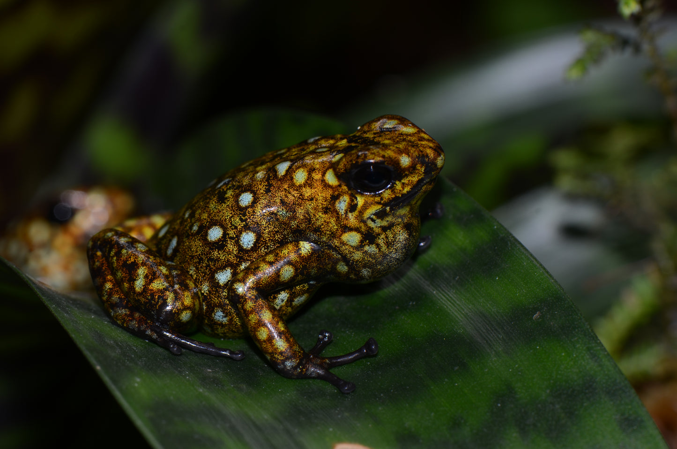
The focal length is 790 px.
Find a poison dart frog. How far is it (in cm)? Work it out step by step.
Location: (274, 246)
Edge pixels: (114, 321), (442, 164)
Size in pixels = √((442 - 114)² + (321 - 164)²) = 364 px
Physical size ≈ 3.2 cm
Distance from the camera = focal length × physical size / size in pixels = 790 × 3.2 / 364 = 6.9 cm
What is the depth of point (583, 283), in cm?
9.2
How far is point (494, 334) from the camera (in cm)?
6.1
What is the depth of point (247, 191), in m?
0.070
